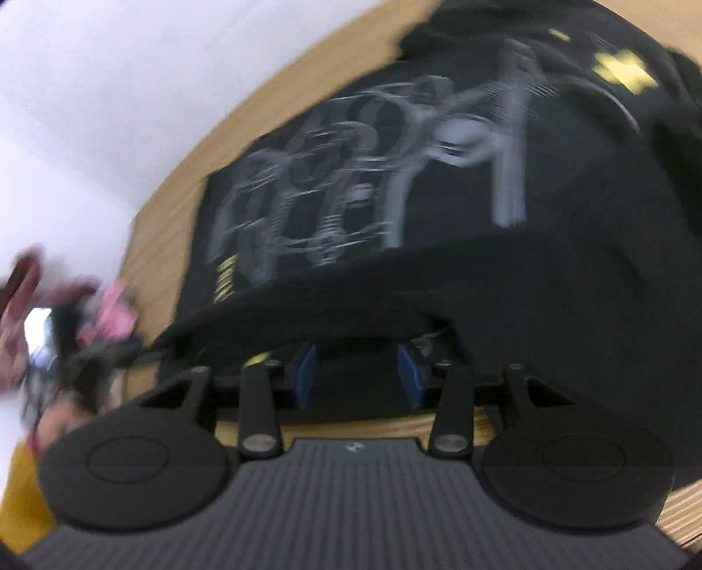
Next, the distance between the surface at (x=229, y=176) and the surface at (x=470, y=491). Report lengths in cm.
approx 54.9 centimetres
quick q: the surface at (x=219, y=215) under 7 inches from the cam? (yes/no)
No.
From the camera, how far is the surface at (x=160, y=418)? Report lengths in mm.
Somewhere near 63 millimetres.
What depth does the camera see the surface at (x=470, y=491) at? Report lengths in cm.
About 4.7 centimetres.
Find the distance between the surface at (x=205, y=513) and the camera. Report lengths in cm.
Its depth is about 4.1 centimetres.
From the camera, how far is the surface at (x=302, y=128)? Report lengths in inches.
Estimated at 15.0 inches.
